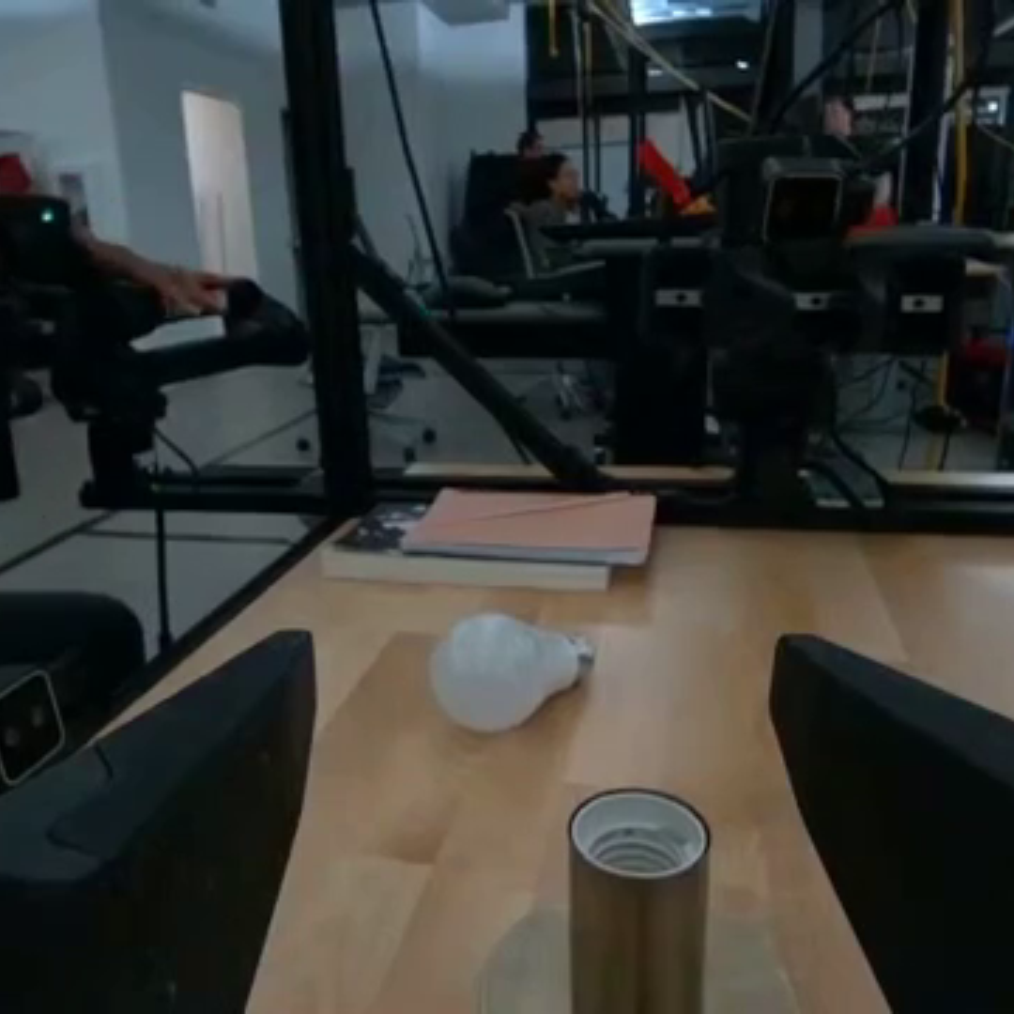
A gripper closing on the bulb at <508, 663> needs an opening of about 65 millimeters.
The distance from the camera to the bulb at <508, 663> is 452 millimeters.
